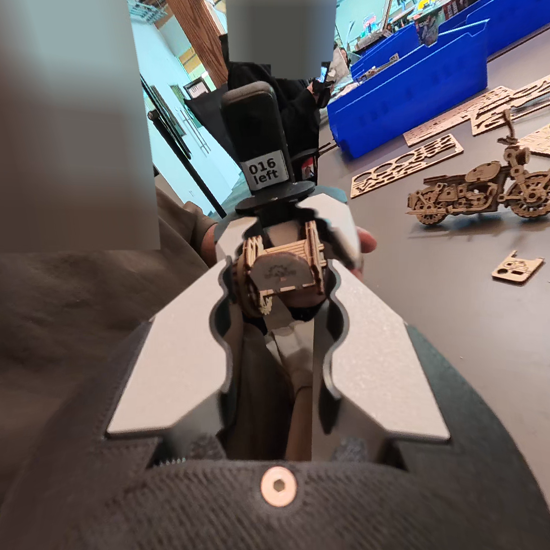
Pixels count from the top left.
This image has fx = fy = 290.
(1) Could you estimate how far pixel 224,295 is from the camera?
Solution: 10.5cm from the camera.
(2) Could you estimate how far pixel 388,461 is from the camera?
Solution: 6.3cm from the camera.
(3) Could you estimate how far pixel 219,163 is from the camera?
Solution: 481.1cm from the camera.
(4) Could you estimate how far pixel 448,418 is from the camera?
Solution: 6.3cm from the camera.
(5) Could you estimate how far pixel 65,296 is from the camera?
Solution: 21.0cm from the camera.
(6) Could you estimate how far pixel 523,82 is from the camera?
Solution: 48.5cm from the camera.
